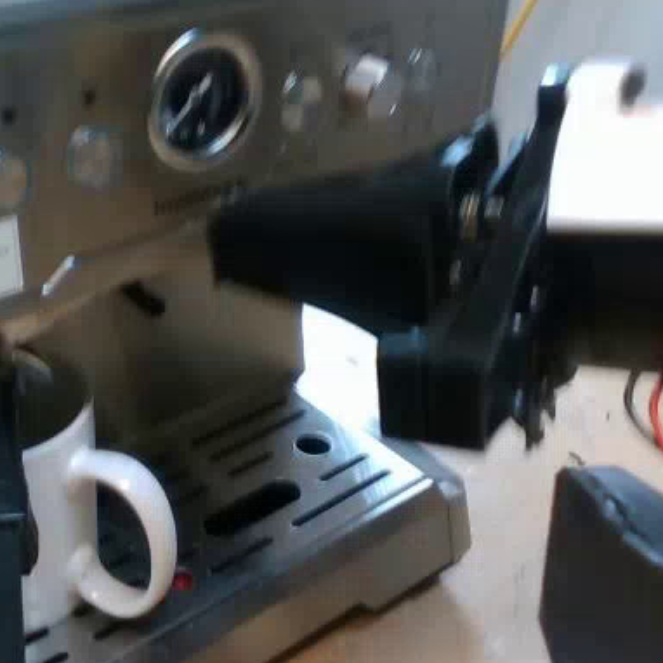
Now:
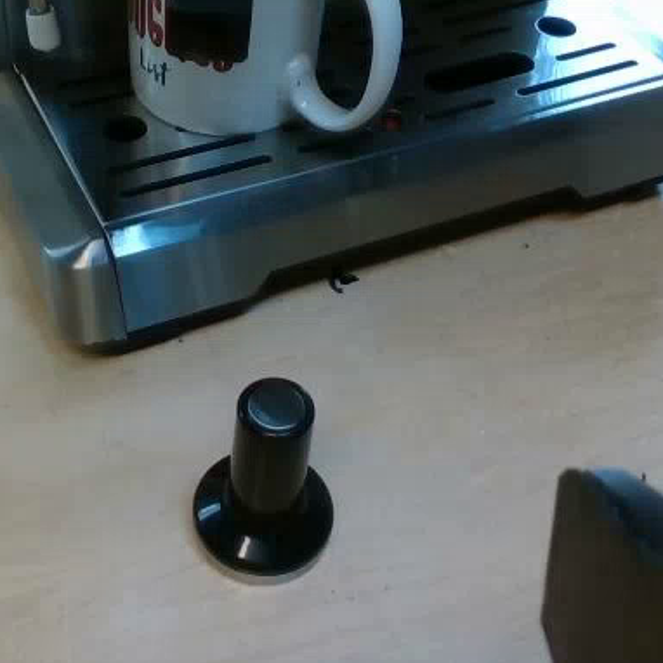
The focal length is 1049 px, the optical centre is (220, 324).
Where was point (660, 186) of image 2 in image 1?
[439, 576]
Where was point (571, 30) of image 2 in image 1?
[327, 446]
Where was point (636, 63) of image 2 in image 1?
[390, 471]
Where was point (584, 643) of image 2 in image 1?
on the gripper
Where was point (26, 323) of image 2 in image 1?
out of view
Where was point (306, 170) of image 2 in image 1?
[106, 661]
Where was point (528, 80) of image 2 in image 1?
[299, 509]
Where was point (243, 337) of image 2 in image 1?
out of view
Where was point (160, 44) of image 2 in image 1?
out of view
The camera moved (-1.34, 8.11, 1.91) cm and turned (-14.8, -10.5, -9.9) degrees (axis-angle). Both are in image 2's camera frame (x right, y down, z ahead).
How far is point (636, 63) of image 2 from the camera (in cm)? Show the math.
Same point in image 1: (390, 471)
Lens distortion: small
Without the rotation = (390, 471) rotated by (14.8, 10.5, 9.9) degrees = (588, 245)
Parallax in y = 245 − 63 = 182 px
Pixels from centre = 245 − 324 = -79 px
Depth = (focal length × move down − pixels from centre × move ahead) ÷ parallax = (1049 × 8.11 − (-79) × 1.91) ÷ 182 = (8507.39 − (-150.89)) ÷ 182 = 8658.28 ÷ 182 = 47.6 cm
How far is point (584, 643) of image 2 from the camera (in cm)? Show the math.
Same point in image 1: it moves with the camera, so can't triangulate
Depth by eye ≈ 11.0 cm
